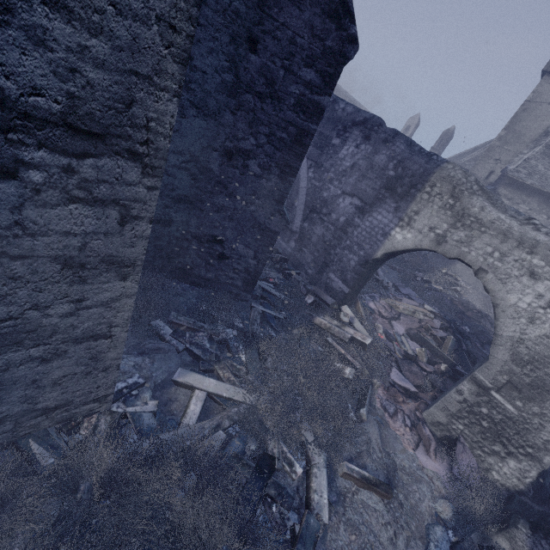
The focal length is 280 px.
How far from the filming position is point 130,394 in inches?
137

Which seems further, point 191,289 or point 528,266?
point 191,289

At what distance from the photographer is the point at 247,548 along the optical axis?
8.88ft

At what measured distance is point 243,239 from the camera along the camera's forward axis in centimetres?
550

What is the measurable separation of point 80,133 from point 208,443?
3.25 m

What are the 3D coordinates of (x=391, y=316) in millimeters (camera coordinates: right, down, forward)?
(3758, 1345, 8875)

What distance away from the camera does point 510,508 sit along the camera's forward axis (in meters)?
4.19

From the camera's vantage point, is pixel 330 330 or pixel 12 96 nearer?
pixel 12 96

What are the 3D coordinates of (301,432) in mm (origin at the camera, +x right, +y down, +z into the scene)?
(385, 2318, 4043)

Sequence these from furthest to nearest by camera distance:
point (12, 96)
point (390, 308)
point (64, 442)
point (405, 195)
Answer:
1. point (390, 308)
2. point (405, 195)
3. point (64, 442)
4. point (12, 96)

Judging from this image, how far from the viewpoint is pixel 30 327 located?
2.00 metres

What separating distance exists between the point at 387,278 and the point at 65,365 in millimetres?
11838

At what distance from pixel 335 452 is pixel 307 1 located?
6.15 m

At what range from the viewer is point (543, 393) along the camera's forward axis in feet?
14.1

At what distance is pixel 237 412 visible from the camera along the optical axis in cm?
377

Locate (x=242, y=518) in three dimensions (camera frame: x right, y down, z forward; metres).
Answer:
(-0.34, 2.54, 2.86)

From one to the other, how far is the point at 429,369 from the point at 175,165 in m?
7.46

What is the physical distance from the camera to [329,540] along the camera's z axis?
129 inches

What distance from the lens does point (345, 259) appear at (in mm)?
6938

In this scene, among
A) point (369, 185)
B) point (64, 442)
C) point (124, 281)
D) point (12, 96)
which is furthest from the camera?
point (369, 185)

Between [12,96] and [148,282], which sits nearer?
[12,96]

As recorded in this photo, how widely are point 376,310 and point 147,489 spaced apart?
778 centimetres

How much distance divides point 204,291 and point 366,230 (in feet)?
13.0
